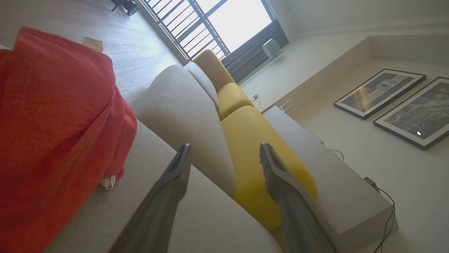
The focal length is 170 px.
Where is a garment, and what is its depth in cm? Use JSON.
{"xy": [53, 123], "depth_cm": 16.4}
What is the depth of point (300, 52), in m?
2.474
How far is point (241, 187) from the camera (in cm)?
86.6
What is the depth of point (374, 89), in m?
1.455
